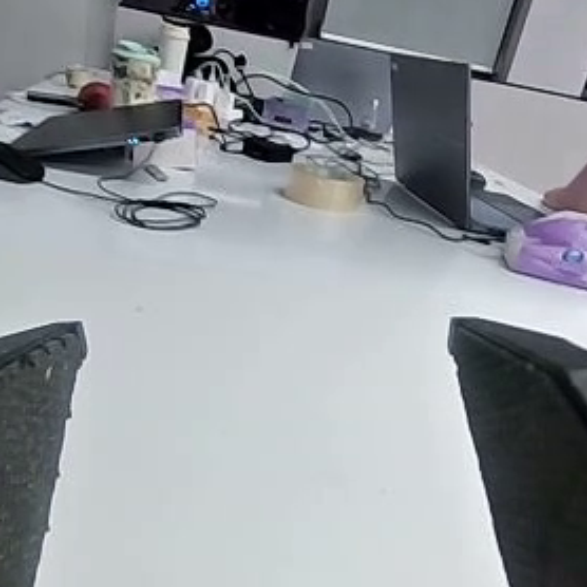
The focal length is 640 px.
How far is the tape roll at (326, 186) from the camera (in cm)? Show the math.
Physical size ≈ 10.6 cm
Opposite edges: (292, 174), (363, 195)
Size in pixels = √((363 − 292)² + (195 − 174)²) = 74 px
Depth = focal length × physical size / size in pixels = 640 × 10.6 / 74 = 91.7 cm
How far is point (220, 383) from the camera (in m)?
0.408
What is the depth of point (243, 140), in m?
1.208
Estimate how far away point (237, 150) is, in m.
1.174
